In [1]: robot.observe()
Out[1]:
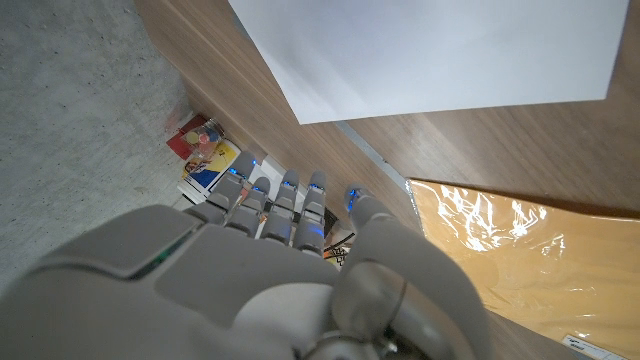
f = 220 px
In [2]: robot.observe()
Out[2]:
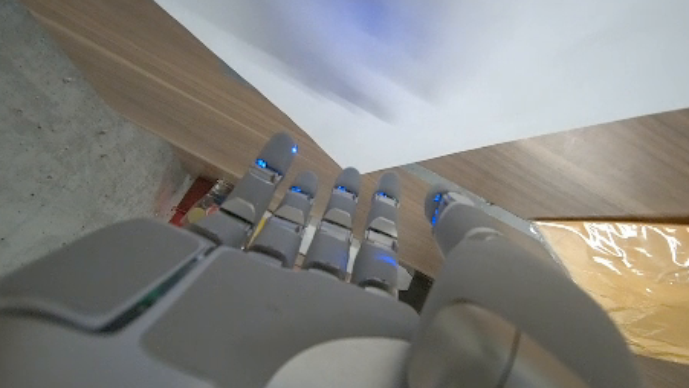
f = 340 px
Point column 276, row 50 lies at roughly 8.9 inches from the camera.
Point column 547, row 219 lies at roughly 9.4 inches from the camera.
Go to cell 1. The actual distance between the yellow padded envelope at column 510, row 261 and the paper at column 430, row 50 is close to 9.5 inches.
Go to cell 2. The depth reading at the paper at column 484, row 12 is 5.4 inches.
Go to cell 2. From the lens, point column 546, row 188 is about 8.3 inches away.
